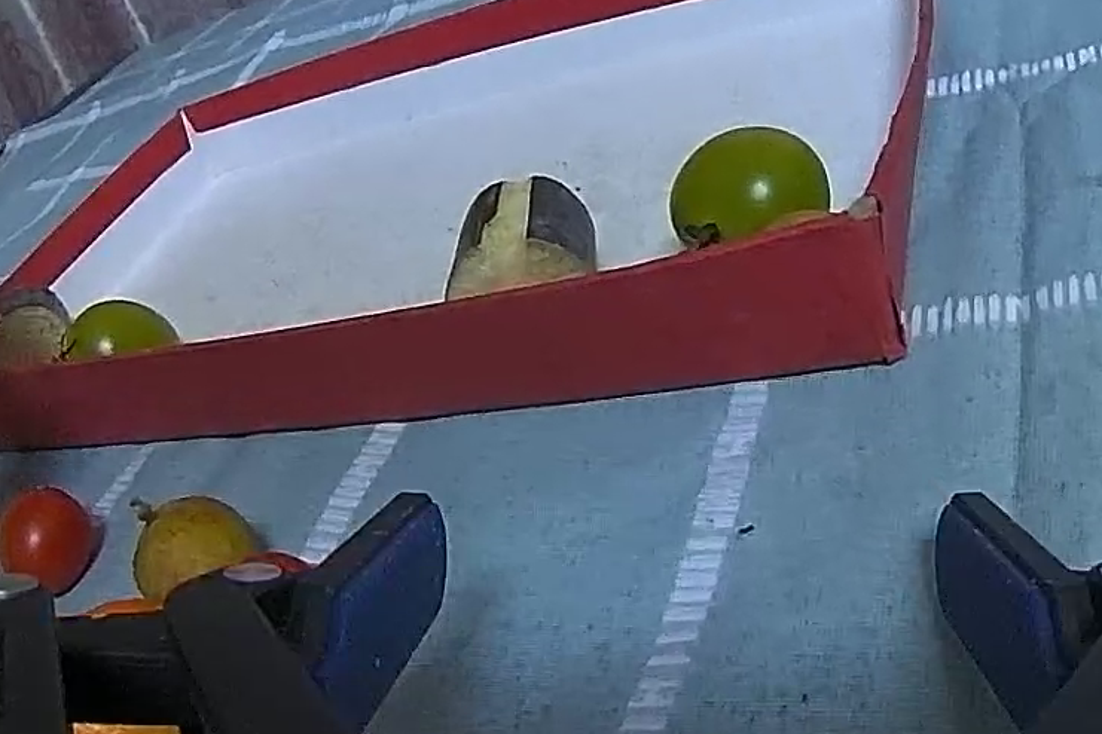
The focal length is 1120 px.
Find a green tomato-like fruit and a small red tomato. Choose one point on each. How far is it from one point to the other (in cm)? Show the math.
Green tomato-like fruit: pixel (751, 184), depth ≈ 23.8 cm
Small red tomato: pixel (45, 534), depth ≈ 23.8 cm
Difference across the image ≈ 19.3 cm
Depth difference = 23.8 - 23.8 = 0.0 cm
Total distance = sqrt(difference across the image^2 + depth difference^2) = sqrt(19.3^2 + 0.0^2) = 19.3 cm
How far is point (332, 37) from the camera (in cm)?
58.6
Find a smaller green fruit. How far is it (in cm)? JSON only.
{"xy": [122, 330], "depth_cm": 28.8}
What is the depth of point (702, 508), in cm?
20.1
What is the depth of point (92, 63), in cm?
108.5
